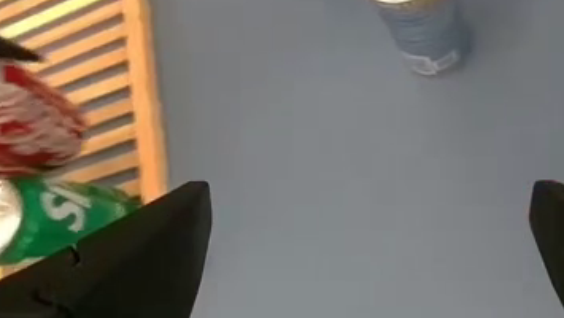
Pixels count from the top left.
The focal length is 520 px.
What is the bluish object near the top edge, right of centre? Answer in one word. Can
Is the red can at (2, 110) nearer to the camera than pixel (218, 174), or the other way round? the red can at (2, 110)
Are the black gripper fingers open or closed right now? The gripper fingers are open, with a wide gap between them.
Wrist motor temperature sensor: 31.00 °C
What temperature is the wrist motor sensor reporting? 31.00 °C
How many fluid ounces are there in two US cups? 16 fluid ounces
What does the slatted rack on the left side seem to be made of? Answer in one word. Wood
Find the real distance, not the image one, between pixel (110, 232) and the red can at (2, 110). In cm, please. 32.1 cm
